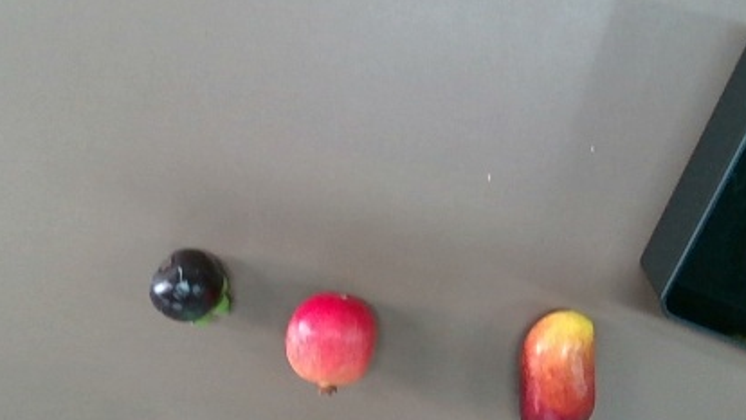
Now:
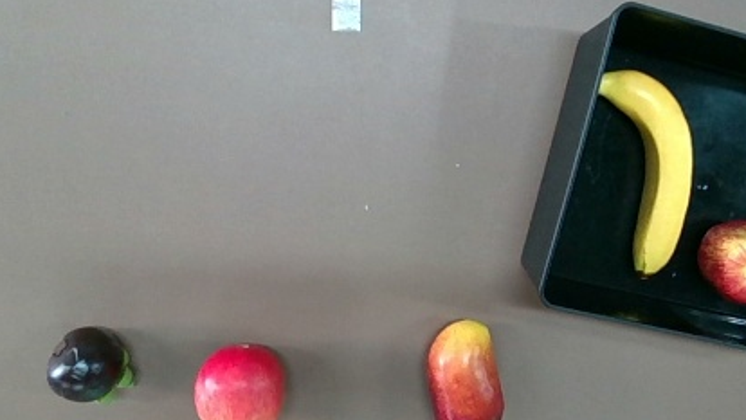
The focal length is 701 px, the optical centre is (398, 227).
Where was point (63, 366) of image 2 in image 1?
[167, 283]
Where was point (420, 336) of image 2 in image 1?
[520, 318]
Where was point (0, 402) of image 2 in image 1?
[103, 305]
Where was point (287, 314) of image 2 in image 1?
[389, 271]
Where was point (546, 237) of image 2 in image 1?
[678, 241]
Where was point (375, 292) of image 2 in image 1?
[482, 266]
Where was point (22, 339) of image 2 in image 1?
[131, 249]
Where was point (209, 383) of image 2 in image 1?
[303, 327]
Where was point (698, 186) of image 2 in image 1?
out of view
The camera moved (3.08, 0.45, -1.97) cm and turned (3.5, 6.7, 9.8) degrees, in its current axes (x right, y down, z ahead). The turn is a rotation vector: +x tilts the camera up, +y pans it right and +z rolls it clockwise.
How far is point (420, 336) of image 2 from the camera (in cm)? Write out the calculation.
Same point in image 1: (520, 318)
Lens distortion: small
Without the rotation = (520, 318) rotated by (-3.5, -6.7, -9.8) degrees = (455, 345)
Shift in x = 455 - 420 = 35 px
Pixels from centre = 455 - 398 = 57 px
Depth = (focal length * move right - pixels from centre * move ahead) / shift = (701 * 3.08 - 57 * (-1.97)) / 35 = (2159.08 - (-112.29)) / 35 = 2271.37 / 35 = 64.9 cm
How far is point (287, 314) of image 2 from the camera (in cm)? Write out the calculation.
Same point in image 1: (389, 271)
Lens distortion: small
Without the rotation = (389, 271) rotated by (-3.5, -6.7, -9.8) degrees = (318, 323)
Shift in x = 318 - 287 = 31 px
Pixels from centre = 318 - 398 = -80 px
Depth = (focal length * move right - pixels from centre * move ahead) / shift = (701 * 3.08 - (-80) * (-1.97)) / 31 = (2159.08 - 157.6) / 31 = 2001.48 / 31 = 64.6 cm
